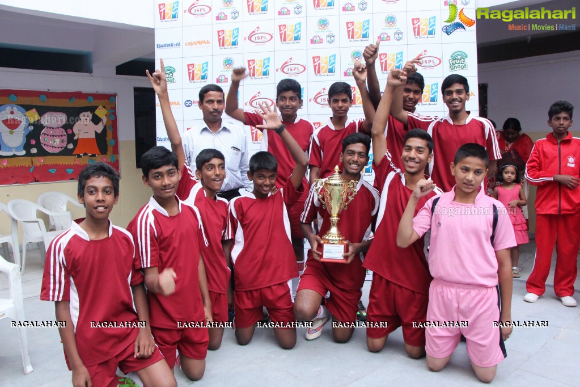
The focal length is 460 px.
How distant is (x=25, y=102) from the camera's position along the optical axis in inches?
258

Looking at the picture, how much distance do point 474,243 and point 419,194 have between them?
0.43 metres

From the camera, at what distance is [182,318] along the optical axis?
2625mm

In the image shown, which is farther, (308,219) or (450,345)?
(308,219)

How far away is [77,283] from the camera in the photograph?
221 cm

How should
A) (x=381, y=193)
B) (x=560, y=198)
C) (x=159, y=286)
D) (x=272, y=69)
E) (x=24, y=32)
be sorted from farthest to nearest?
(x=24, y=32)
(x=272, y=69)
(x=560, y=198)
(x=381, y=193)
(x=159, y=286)

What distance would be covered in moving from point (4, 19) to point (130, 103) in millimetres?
2027

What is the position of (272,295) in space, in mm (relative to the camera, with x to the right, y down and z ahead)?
(-116, 697, 3154)

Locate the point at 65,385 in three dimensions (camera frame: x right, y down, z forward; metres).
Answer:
(-1.34, 1.14, 2.75)

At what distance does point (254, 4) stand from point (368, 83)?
2254 millimetres

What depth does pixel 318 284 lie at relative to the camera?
3.25 m

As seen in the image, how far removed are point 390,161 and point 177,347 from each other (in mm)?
1816

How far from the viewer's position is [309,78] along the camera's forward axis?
15.9ft

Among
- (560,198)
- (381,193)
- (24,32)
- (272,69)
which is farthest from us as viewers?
(24,32)

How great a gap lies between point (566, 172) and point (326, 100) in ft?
7.66

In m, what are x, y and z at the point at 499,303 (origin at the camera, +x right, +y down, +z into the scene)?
(1.23, 0.65, 2.71)

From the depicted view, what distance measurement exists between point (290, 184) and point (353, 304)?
3.12ft

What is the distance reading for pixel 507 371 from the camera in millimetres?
2791

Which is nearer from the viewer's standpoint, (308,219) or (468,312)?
(468,312)

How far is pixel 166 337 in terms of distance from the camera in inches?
103

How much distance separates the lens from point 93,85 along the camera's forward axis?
7211 millimetres

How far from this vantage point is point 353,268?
10.6 ft

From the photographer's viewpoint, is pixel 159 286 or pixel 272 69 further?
pixel 272 69
